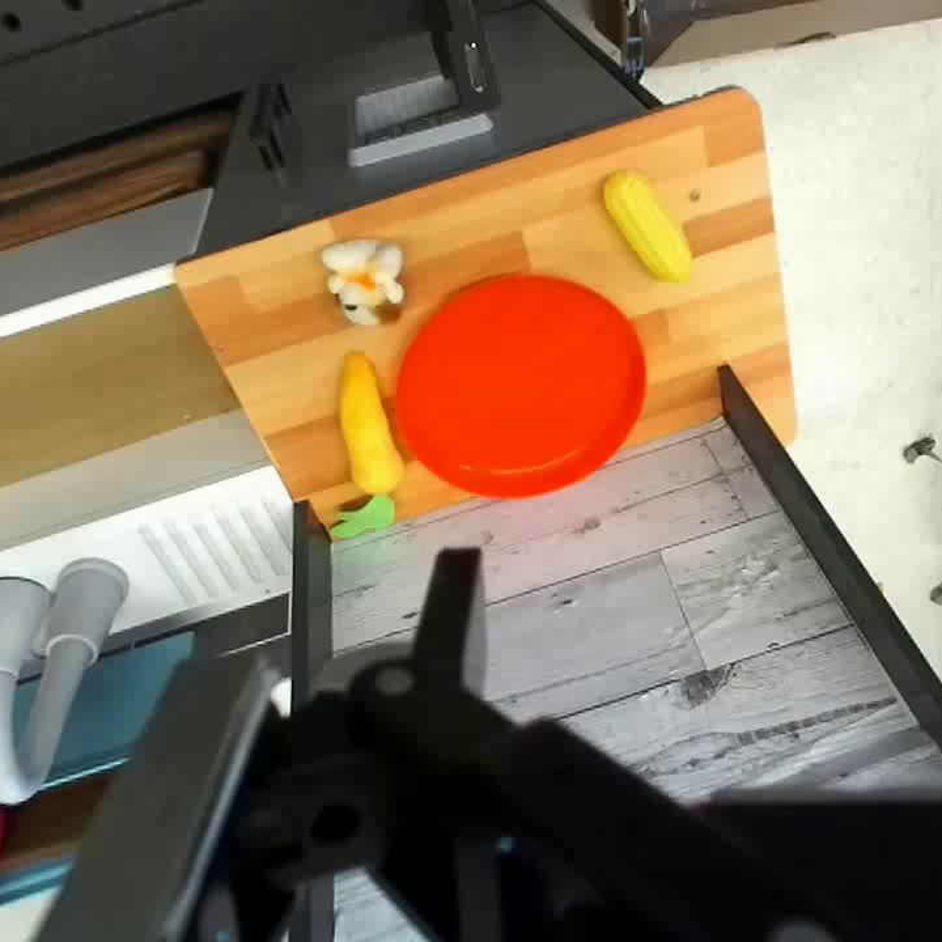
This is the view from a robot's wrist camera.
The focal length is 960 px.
1. How far away from the viewer does the grey wood-grain panel sit? Give it in meters. Just the number.
0.617
2. How far away from the viewer does the plush toy sit? Give it in meters. Just the number.
0.609
3. Grasp planning: width of the plush toy? Give it in meters. Just the number.
0.048
